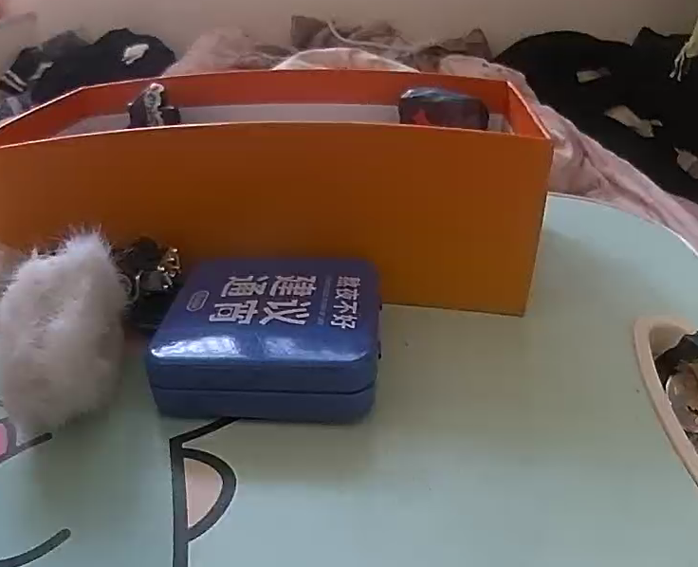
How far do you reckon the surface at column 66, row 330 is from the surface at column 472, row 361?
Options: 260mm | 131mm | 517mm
131mm
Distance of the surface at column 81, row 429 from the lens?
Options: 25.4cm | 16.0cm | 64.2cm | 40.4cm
16.0cm
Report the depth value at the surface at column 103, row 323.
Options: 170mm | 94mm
170mm
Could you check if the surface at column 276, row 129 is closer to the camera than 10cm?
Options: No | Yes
No
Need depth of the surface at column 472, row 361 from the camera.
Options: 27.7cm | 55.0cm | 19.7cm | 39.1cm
19.7cm
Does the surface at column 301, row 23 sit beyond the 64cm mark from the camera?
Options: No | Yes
Yes
